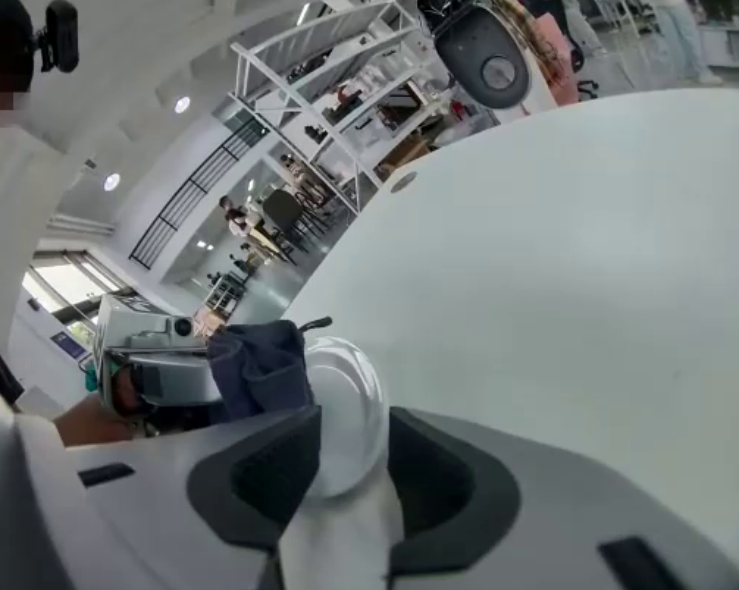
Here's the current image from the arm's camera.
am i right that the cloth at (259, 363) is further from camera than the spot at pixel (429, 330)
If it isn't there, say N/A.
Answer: No.
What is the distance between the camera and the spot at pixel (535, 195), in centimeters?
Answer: 16.8
